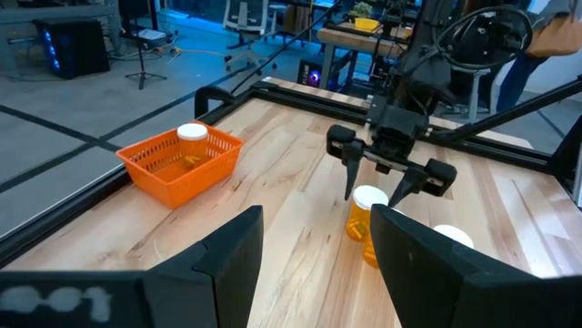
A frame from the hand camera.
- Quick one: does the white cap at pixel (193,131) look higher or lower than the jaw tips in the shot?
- The white cap at pixel (193,131) is higher in the shot.
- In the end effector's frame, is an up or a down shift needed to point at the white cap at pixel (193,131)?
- It's down.
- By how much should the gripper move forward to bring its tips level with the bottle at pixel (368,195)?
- 24.9 cm along the approach axis.
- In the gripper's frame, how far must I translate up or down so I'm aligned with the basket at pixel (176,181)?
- You'd move 9.0 cm down.
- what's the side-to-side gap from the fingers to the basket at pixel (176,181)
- It's 15.9 cm to the left.
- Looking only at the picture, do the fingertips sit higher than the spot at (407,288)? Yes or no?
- Yes.
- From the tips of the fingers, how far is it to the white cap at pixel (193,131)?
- approx 38.4 cm
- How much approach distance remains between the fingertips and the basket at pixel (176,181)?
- Roughly 24.9 cm ahead of the tips.
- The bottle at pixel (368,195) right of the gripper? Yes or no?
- yes
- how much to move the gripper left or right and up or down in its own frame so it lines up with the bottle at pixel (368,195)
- It's 8.6 cm to the right and 10.9 cm down in the gripper's frame.
